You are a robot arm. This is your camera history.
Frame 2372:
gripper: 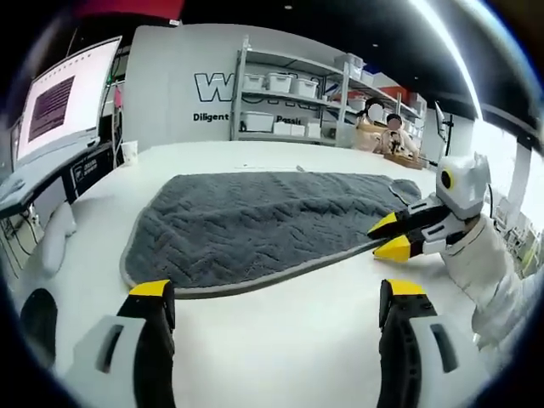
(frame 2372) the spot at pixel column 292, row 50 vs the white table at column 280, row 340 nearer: white table at column 280, row 340
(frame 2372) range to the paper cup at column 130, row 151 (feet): 1.5
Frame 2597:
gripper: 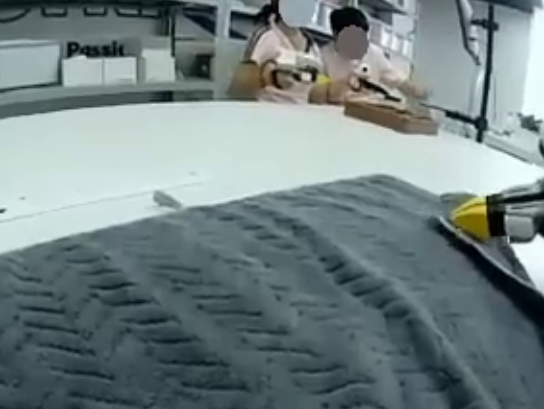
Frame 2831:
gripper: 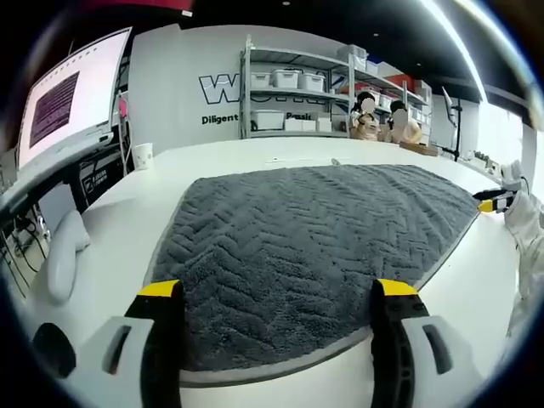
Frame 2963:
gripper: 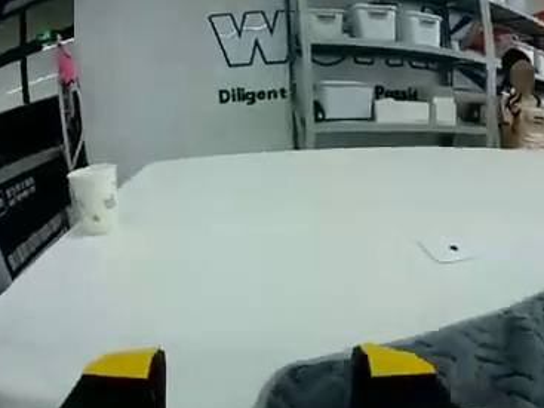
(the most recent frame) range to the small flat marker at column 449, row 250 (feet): 1.0
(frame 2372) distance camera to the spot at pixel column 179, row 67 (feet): 5.7
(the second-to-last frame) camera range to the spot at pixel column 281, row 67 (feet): 7.2
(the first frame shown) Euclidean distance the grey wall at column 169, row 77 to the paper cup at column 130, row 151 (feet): 7.5
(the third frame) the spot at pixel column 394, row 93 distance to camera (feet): 9.2
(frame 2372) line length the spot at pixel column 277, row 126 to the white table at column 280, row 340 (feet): 8.2
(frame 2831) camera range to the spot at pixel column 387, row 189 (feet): 0.9
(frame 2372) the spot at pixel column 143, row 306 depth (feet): 0.2
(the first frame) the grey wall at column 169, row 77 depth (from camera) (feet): 5.7
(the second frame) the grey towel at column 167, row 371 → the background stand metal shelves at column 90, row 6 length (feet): 9.3
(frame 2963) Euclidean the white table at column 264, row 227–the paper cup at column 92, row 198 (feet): 0.7
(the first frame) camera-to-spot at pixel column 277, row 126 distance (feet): 7.6
